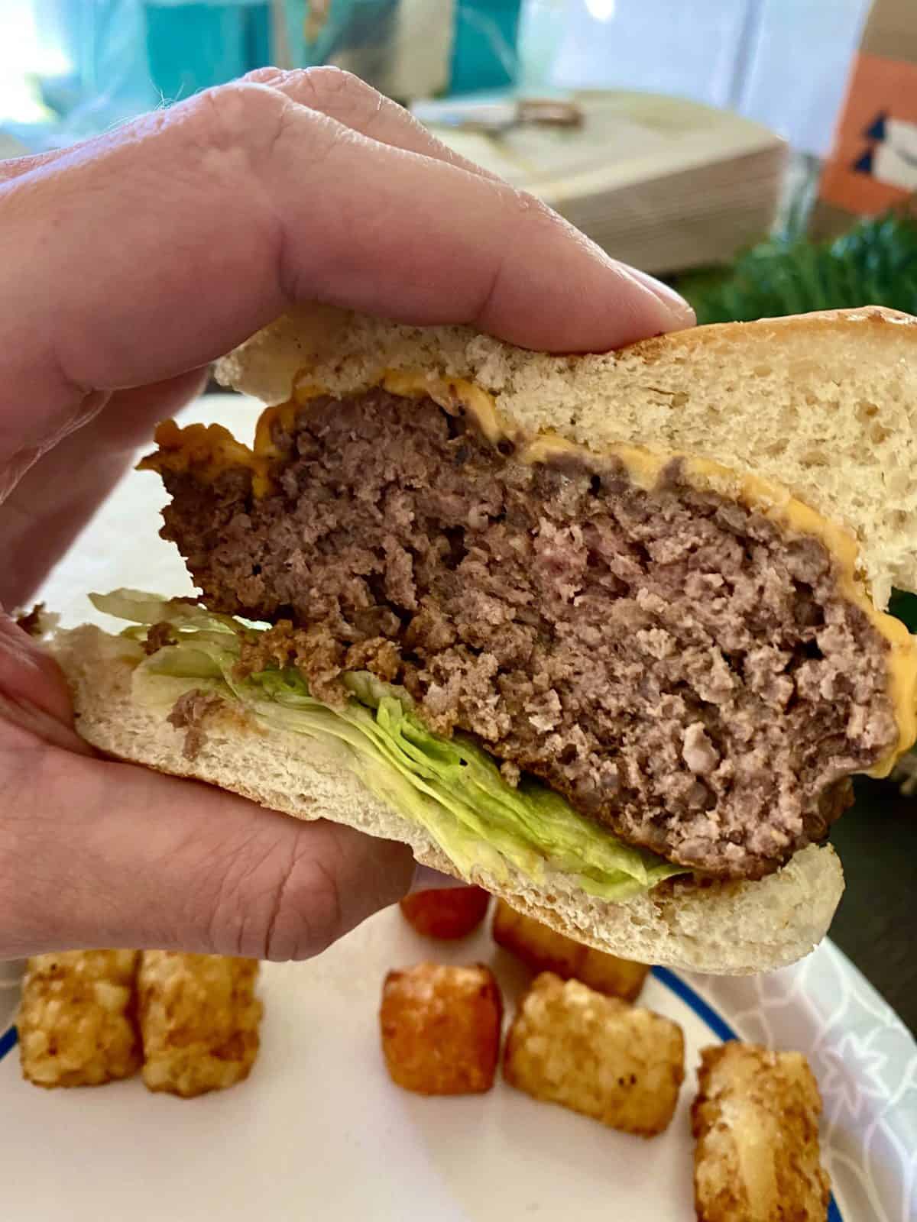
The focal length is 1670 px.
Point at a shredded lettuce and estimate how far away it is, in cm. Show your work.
Pixel: (389, 751)
Edge pixels: (91, 596), (643, 889)
Apparent span = sqrt((643 - 91)^2 + (889 - 596)^2) = 625 px
Real span: about 8.1 cm
Depth = focal length * real span / apparent span = 1670 * 8.1 / 625 = 21.6 cm
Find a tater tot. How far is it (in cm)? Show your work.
Pixel: (596, 1056)
Edge pixels: (515, 1017), (678, 1095)
Apparent span = sqrt((678 - 515)^2 + (1095 - 1017)^2) = 181 px
Real span: about 2.8 cm
Depth = focal length * real span / apparent span = 1670 * 2.8 / 181 = 25.8 cm
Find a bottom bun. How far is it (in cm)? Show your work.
Pixel: (348, 802)
Edge pixels: (73, 698), (807, 948)
Apparent span = sqrt((807 - 73)^2 + (948 - 698)^2) = 775 px
Real span: about 10.1 cm
Depth = focal length * real span / apparent span = 1670 * 10.1 / 775 = 21.8 cm
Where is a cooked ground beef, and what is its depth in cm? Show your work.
Pixel: (560, 623)
Edge pixels: (169, 476), (884, 751)
Apparent span = sqrt((884 - 169)^2 + (751 - 476)^2) = 766 px
Real span: about 9.8 cm
Depth = focal length * real span / apparent span = 1670 * 9.8 / 766 = 21.4 cm
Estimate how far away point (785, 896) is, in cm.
21.2
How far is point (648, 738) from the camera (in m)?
0.21
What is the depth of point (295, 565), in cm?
22.8
